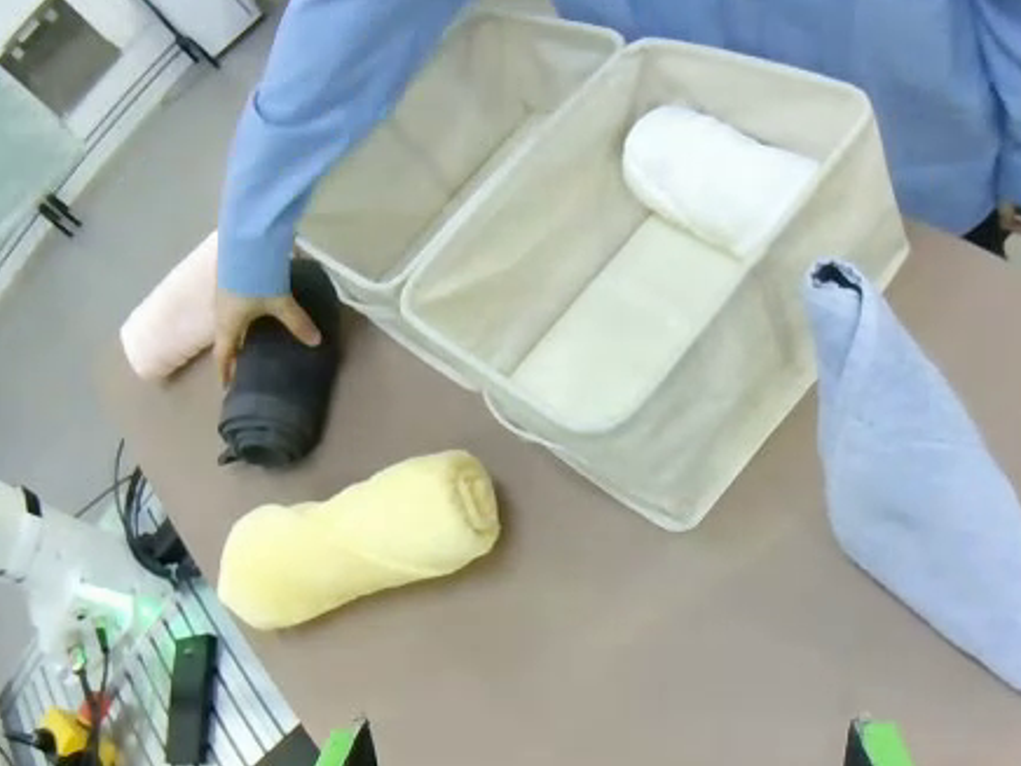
Question: What's the distance to the yellow roll from the camera position? No need to be exact.
Answer: 59 centimetres

Question: need width of the yellow roll
No need to be exact.
Answer: 8 centimetres

